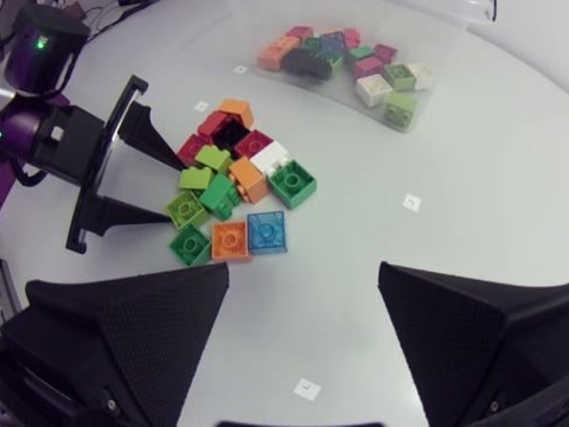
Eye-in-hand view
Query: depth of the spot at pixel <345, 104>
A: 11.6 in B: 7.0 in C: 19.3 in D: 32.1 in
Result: A: 11.6 in
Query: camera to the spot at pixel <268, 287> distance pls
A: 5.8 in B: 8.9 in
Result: B: 8.9 in
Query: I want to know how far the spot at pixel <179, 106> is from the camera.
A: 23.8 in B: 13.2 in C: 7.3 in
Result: B: 13.2 in
